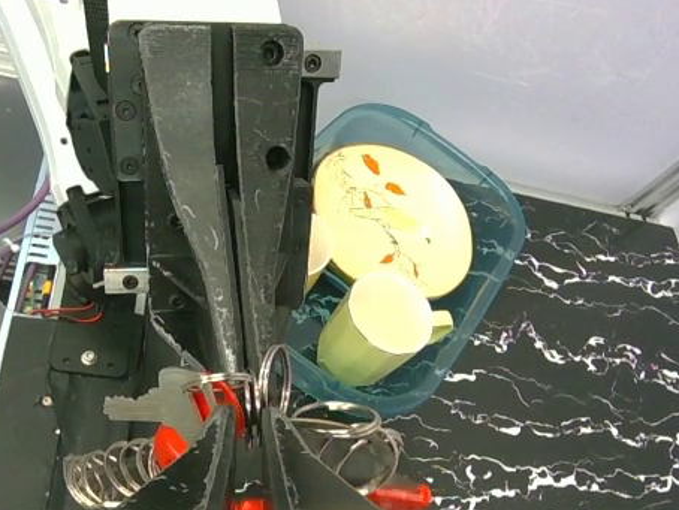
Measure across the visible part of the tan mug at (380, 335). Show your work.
Actual size ≈ 7.6 cm
Edge pixels: (342, 302), (408, 360)
Size in the image = √((408 - 342)² + (360 - 302)²) = 88 px
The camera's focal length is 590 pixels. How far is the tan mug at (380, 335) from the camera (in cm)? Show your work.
Distance from the camera = focal length · actual size / size in the image = 590 · 7.6 / 88 = 51.0 cm
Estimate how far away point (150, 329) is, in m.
0.58
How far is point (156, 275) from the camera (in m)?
0.21
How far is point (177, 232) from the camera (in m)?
0.21
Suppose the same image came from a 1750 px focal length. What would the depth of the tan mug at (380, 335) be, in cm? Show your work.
Distance from the camera = focal length · actual size / size in the image = 1750 · 7.6 / 88 = 151.1 cm
